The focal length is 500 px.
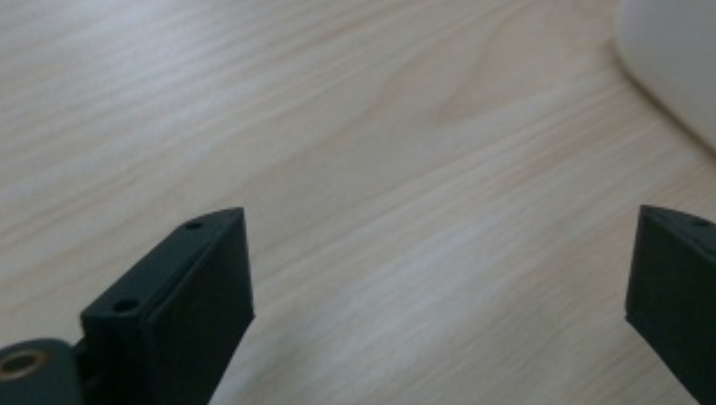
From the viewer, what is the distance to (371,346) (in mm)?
117

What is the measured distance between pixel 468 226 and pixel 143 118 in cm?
10.2

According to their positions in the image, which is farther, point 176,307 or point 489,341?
point 489,341

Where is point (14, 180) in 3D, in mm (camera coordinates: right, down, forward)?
(-95, -6, 146)

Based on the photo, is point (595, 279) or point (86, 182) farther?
point (86, 182)

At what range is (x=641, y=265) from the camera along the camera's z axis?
0.291ft

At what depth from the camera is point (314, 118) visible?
15.4cm

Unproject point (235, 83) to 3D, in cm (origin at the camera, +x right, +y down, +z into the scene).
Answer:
(-3.8, -3.8, 16.3)

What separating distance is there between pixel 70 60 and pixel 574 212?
0.543 ft

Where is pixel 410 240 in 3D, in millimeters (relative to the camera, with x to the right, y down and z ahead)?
(14, 10, 131)

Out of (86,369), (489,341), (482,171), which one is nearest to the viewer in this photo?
(86,369)

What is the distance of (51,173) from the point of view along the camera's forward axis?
14.7cm

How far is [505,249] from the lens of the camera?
0.128m

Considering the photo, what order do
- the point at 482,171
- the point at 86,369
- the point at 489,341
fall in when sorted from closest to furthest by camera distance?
the point at 86,369 → the point at 489,341 → the point at 482,171

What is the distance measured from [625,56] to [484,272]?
0.302 ft

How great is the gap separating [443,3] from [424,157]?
7.1 cm

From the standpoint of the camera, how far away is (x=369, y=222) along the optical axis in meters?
0.134

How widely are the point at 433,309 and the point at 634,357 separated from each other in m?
0.048

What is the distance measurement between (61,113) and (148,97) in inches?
1.01

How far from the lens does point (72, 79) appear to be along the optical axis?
0.546ft

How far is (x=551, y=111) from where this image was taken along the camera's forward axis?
15.2 centimetres

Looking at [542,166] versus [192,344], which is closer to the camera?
[192,344]

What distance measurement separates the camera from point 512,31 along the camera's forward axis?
0.172 m
